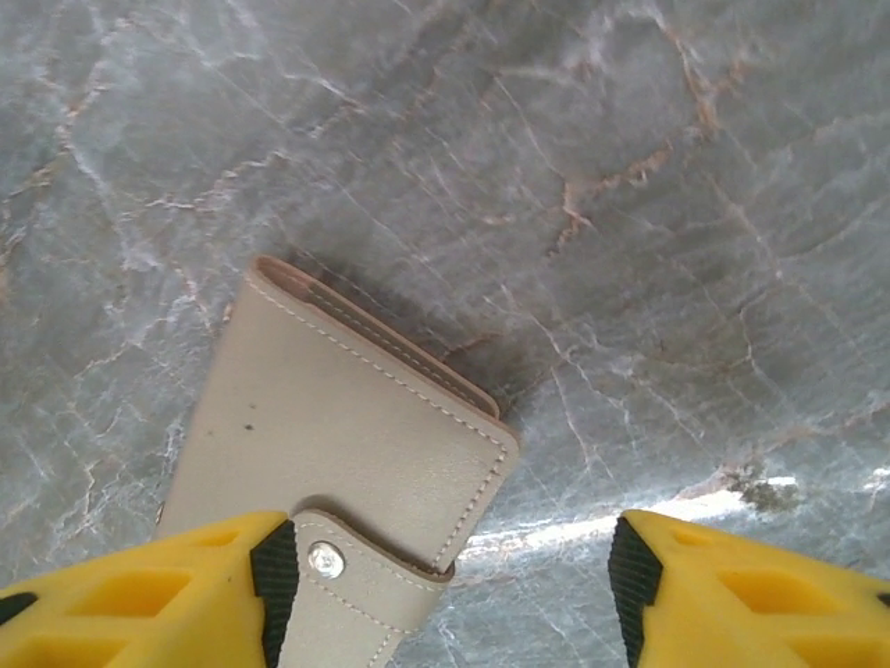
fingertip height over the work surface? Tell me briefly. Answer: The drop is 4.3 centimetres.
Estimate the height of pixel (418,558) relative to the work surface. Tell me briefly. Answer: Its height is 1.8 centimetres.
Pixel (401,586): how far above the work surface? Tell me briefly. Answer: Its height is 2.1 centimetres.
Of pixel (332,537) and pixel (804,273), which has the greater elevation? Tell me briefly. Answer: It's pixel (332,537).
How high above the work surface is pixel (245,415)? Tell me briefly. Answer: It's 1.9 centimetres up.
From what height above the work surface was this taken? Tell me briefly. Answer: The camera is at 12.0 centimetres.
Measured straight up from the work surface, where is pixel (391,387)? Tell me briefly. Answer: Its height is 1.7 centimetres.
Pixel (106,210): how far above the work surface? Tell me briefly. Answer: It's 0.0 centimetres up.
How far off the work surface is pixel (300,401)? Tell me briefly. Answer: Its height is 1.9 centimetres.
